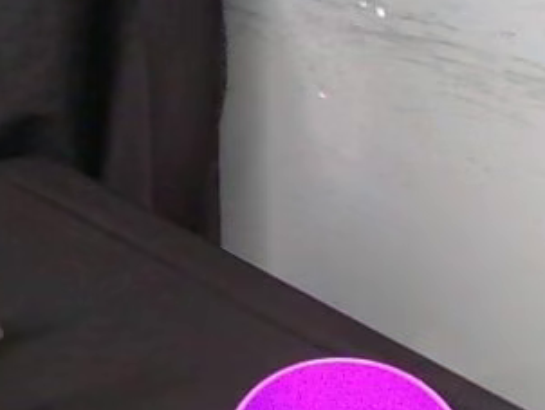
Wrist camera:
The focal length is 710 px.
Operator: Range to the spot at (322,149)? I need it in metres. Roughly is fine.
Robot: 0.92 metres or so.
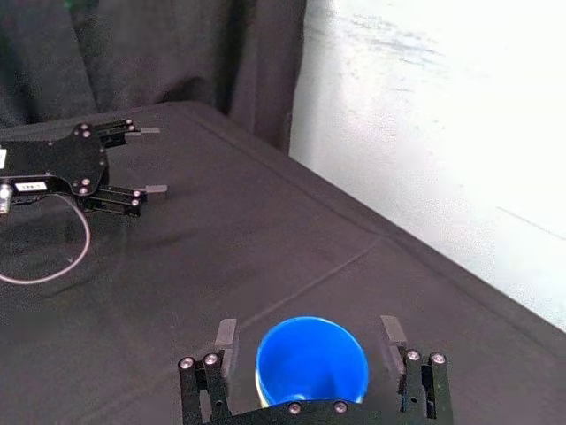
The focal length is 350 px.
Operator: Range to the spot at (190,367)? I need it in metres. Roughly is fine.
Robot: 0.15 metres or so.
